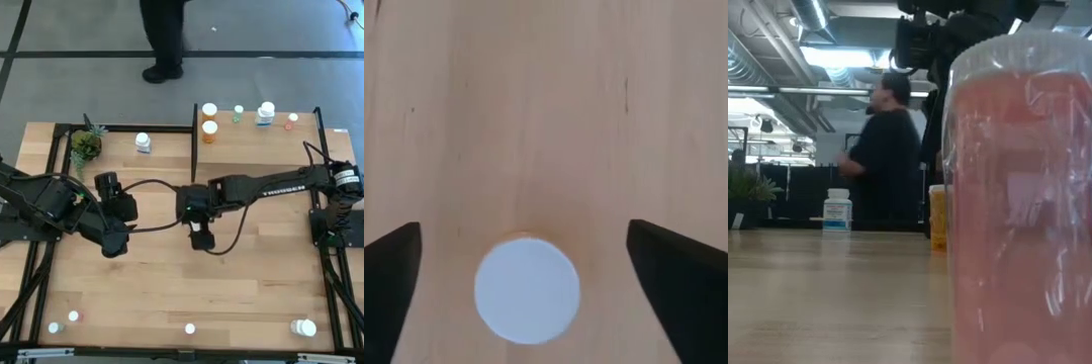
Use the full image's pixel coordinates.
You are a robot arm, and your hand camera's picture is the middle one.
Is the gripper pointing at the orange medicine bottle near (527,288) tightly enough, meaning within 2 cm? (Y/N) N
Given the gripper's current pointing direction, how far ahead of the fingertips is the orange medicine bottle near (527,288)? 0.019 m ahead.
